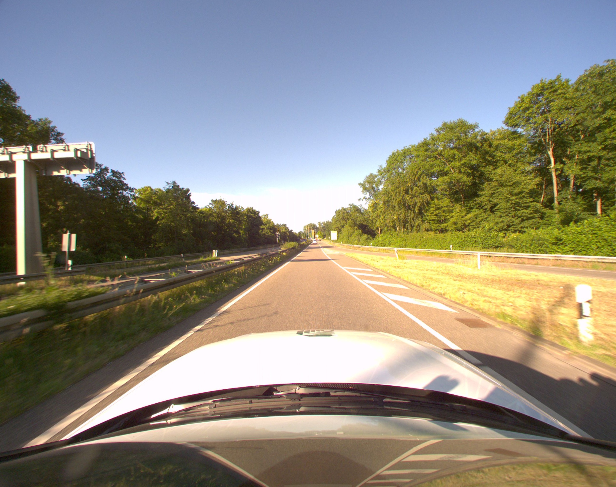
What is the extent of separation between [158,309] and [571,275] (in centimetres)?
1612

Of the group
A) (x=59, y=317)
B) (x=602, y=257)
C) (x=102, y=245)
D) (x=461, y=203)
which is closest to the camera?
(x=59, y=317)

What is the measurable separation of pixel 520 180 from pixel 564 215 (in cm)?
631

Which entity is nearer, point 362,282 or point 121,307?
point 121,307

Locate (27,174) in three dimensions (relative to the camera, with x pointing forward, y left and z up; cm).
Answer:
(1060, 1308, 306)

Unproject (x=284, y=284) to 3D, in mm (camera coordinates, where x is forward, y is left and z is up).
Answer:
(8668, 1047, -1557)

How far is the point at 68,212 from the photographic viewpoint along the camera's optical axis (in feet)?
83.1

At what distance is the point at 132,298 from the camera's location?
4.56 metres

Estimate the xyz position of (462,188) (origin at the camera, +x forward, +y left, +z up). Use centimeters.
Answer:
(4126, -2696, 944)

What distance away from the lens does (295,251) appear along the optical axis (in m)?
34.4

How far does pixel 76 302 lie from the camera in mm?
3642

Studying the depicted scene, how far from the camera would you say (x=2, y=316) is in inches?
111

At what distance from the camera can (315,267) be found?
14339 mm

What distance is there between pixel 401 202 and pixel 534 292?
97.9ft

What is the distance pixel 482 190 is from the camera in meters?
38.6

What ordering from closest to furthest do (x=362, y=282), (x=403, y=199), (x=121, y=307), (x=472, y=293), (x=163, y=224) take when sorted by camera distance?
(x=121, y=307), (x=472, y=293), (x=362, y=282), (x=403, y=199), (x=163, y=224)

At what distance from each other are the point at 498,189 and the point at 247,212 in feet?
198

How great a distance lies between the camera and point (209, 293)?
6.93 m

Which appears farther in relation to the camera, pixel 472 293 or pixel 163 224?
pixel 163 224

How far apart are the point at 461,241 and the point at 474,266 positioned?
11538 millimetres

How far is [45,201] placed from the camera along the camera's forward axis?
23.9 meters

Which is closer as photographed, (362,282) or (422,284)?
(422,284)

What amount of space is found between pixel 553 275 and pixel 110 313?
1648cm
